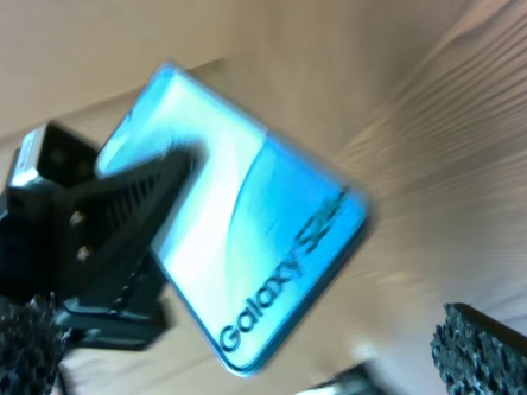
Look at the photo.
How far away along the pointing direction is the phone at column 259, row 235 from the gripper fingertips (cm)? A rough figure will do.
5 cm
